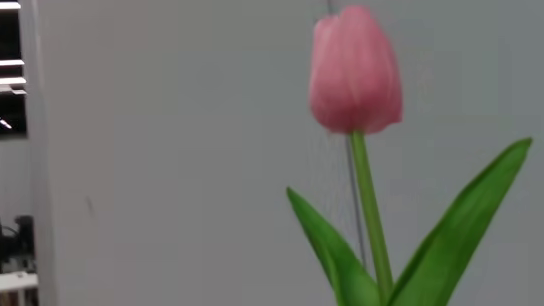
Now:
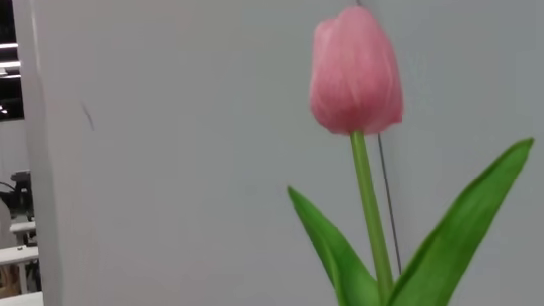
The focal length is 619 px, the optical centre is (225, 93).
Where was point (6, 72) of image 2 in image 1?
[11, 88]
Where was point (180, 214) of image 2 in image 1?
[170, 292]
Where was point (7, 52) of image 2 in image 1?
[13, 69]
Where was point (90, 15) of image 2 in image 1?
[94, 108]
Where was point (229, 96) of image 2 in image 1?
[218, 181]
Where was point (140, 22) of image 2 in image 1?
[139, 113]
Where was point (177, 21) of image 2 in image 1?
[173, 112]
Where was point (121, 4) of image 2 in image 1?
[122, 97]
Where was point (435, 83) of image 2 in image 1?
[409, 170]
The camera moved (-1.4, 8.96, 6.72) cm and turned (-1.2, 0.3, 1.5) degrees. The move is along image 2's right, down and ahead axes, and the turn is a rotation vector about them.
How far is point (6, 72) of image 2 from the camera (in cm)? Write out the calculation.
In image 1: (11, 88)
Lens distortion: small
With the camera's turn undone = (11, 88) rotated by (1.2, -0.3, -1.5) degrees = (7, 81)
Parallax in y = 81 - 72 = 9 px, too small to triangulate
Depth by eye ≈ 611.9 cm
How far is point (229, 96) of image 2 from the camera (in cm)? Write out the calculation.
In image 1: (218, 181)
Lens distortion: small
With the camera's turn undone = (218, 181) rotated by (1.2, -0.3, -1.5) degrees = (217, 168)
Parallax in y = 168 - 96 = 72 px
Pixels from centre = 168 - 93 = 75 px
Depth = (focal length · move down - pixels from centre · move ahead) / parallax = (619 · 8.96 - 75 · 6.72) / 72 = (5546.24 - 504) / 72 = 5042.24 / 72 = 70.0 cm
